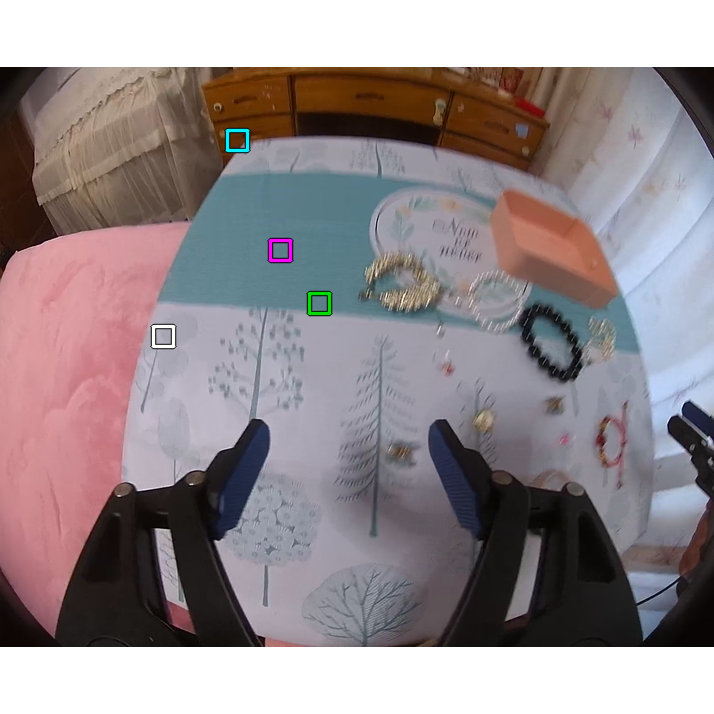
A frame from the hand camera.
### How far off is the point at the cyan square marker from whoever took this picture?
76.1 cm

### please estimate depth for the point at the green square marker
24.7 cm

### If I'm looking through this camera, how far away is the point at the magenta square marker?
27.0 cm

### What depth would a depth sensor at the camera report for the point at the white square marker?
23.0 cm

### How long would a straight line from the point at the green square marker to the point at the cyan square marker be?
99.7 cm

